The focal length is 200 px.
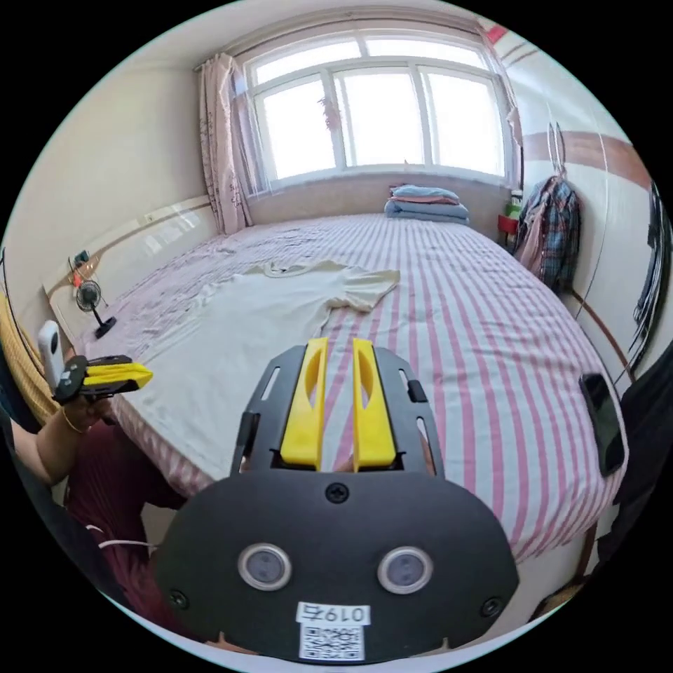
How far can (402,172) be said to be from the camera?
4.516ft

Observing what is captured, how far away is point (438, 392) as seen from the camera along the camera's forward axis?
0.255 meters

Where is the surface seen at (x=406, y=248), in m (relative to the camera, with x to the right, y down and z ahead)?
(0.289, -0.384, 0.743)

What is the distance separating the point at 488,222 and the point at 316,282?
6.582ft

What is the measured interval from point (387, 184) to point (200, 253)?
5.899ft

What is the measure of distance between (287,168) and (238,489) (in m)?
2.663

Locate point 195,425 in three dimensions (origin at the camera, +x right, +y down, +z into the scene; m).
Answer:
(-0.226, 0.136, 0.251)

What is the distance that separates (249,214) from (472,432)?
8.596 ft

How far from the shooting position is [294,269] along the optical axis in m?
0.677

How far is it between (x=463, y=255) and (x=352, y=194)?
150.6 cm

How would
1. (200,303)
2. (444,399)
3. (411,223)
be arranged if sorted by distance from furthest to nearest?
(411,223), (200,303), (444,399)

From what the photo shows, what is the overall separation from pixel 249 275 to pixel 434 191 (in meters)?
1.391

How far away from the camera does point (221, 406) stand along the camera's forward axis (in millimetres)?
280

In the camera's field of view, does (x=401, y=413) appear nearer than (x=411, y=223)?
Yes

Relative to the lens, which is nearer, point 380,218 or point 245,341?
point 245,341

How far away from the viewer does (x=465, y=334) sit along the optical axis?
32.9 cm

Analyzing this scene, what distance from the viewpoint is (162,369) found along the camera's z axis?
362 millimetres

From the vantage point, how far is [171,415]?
0.262 meters

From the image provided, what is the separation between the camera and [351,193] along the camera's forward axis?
1.618 m

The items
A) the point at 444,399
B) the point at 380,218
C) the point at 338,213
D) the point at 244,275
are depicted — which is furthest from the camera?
the point at 338,213

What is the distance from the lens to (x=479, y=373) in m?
0.259

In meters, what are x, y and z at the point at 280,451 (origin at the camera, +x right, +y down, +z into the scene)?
(-0.020, 0.038, 0.060)

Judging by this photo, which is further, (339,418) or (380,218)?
(380,218)
